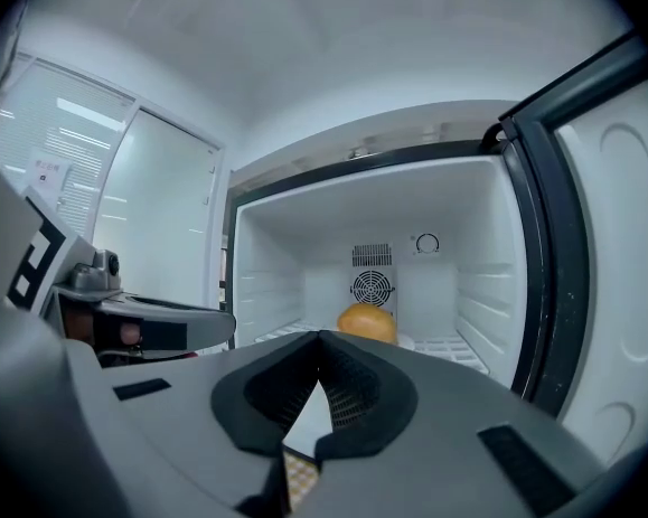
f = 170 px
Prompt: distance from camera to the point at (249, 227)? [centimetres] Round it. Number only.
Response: 29

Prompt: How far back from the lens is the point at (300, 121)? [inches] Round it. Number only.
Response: 51

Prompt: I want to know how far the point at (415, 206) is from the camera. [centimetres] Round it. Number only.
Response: 24

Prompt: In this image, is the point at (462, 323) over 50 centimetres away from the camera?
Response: No

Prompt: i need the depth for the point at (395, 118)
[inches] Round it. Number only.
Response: 38

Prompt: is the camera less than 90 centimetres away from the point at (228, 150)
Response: No

